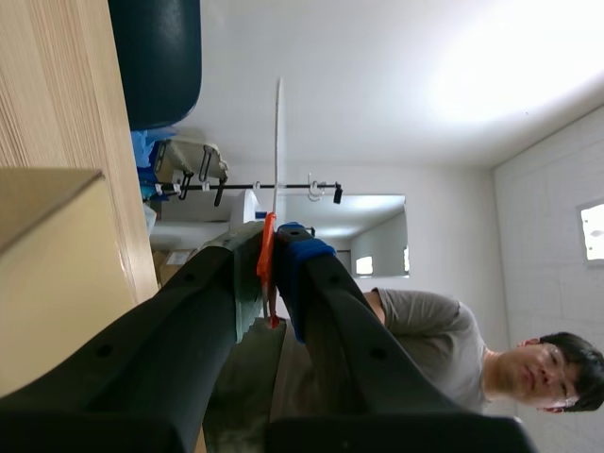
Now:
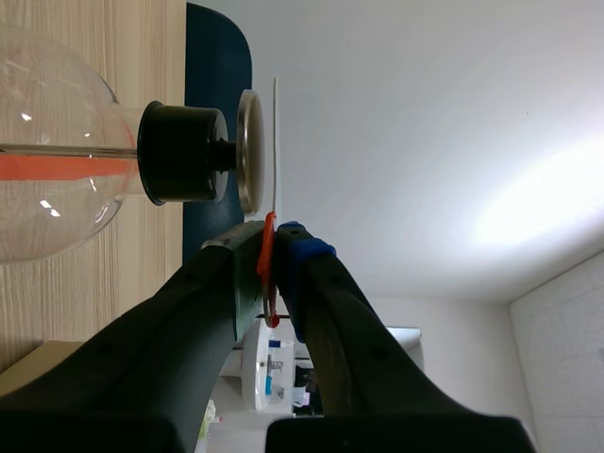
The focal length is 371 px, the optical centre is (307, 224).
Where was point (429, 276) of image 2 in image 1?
[416, 142]
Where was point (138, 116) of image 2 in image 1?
out of view
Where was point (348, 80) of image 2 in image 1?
out of view
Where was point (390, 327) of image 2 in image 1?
[374, 196]
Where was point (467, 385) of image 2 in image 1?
[446, 246]
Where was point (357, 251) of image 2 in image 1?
[340, 117]
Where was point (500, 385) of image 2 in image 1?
[477, 245]
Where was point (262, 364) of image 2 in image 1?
hidden
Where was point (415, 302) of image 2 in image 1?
[400, 170]
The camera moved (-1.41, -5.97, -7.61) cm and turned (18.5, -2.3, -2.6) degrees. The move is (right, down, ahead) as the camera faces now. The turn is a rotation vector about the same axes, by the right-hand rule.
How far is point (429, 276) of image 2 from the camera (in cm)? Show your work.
Same point in image 1: (416, 142)
Lens distortion: small
With the camera's turn undone = (416, 142) rotated by (-18.5, 2.3, 2.6) degrees = (431, 268)
Parallax in y = 268 - 276 = -8 px, too small to triangulate
Estimated depth ≈ 223.8 cm
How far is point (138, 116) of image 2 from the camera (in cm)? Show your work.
Same point in image 1: out of view, so can't triangulate
Estimated depth ≈ 13.4 cm
